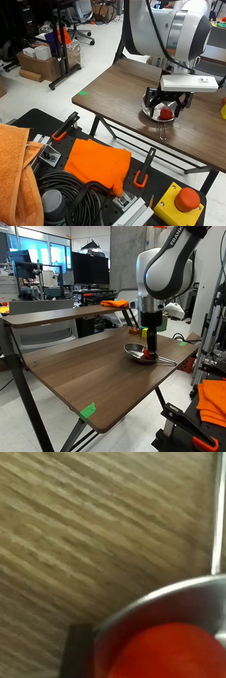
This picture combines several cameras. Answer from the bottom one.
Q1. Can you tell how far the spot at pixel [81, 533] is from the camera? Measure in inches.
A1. 7.0

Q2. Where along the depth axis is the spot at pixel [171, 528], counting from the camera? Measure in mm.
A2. 176

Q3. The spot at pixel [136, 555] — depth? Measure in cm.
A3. 17.8

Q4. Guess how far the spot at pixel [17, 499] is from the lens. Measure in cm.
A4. 17.6

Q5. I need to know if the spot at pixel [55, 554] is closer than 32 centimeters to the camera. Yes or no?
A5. Yes.

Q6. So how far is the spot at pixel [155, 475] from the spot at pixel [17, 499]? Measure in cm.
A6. 4.9

